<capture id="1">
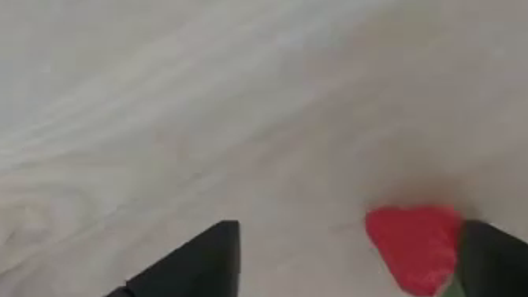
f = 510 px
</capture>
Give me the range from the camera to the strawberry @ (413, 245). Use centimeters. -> 17.4 cm
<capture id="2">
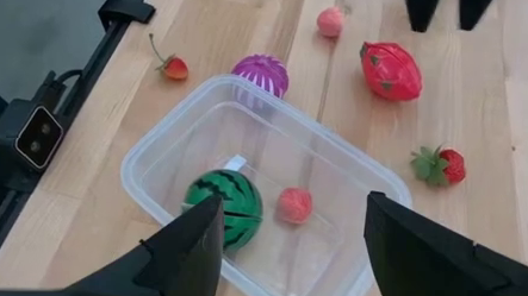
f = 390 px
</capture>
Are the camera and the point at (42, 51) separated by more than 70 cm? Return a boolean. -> true
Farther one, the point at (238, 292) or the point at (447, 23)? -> the point at (447, 23)
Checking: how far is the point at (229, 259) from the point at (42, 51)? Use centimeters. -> 144.4 cm
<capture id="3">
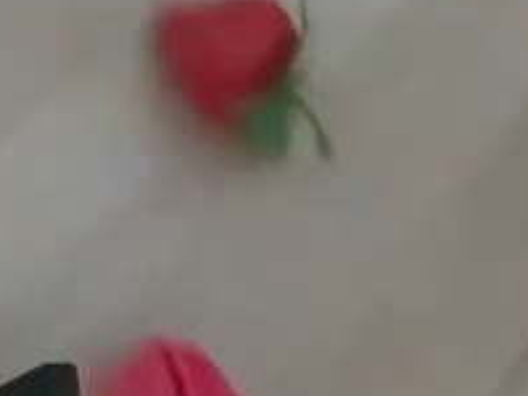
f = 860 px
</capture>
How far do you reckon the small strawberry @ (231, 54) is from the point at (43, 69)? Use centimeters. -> 4.7 cm
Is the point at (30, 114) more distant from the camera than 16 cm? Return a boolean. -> true
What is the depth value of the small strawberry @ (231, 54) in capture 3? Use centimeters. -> 20.6 cm
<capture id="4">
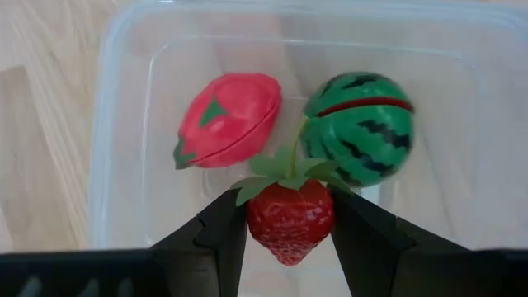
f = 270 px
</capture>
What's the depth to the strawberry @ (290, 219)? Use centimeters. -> 8.6 cm
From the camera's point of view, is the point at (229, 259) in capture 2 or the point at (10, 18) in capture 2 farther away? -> the point at (10, 18) in capture 2
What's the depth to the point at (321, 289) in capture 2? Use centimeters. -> 29.8 cm
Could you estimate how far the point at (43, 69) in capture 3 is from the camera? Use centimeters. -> 21.2 cm
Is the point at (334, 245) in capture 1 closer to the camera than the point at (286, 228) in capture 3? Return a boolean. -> true
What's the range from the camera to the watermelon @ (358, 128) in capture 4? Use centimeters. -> 13.2 cm
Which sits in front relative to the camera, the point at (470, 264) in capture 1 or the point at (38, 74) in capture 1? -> the point at (470, 264) in capture 1
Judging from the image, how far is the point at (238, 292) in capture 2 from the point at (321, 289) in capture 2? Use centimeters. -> 6.4 cm
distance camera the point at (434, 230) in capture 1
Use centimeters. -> 17.4 cm
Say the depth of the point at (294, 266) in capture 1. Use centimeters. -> 19.6 cm
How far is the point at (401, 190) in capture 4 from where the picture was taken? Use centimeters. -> 18.4 cm
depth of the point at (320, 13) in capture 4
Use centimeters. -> 18.9 cm
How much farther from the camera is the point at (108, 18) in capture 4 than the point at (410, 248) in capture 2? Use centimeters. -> 11.9 cm
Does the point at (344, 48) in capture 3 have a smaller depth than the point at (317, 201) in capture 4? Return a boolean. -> false
